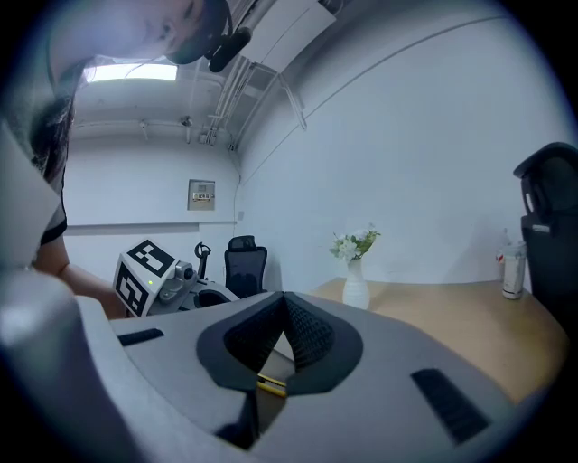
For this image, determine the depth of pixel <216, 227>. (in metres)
2.24 m from the camera.

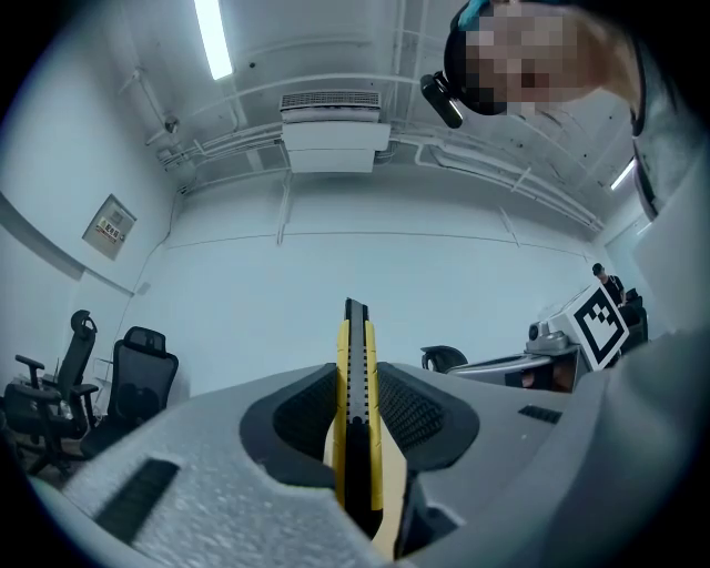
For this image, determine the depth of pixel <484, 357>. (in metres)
1.03 m from the camera.

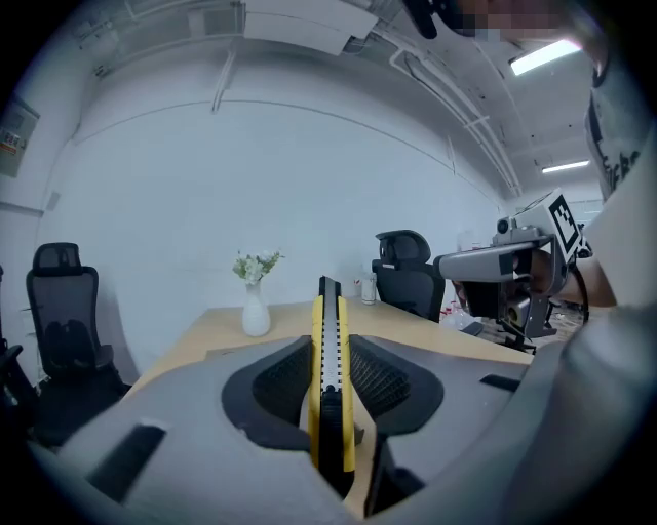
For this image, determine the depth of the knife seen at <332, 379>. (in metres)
0.10 m from the camera.

